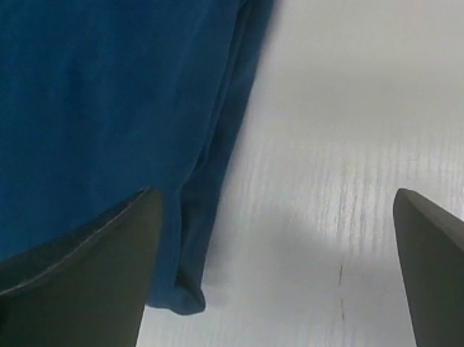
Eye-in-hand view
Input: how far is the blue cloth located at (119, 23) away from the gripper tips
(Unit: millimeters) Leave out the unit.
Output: 158
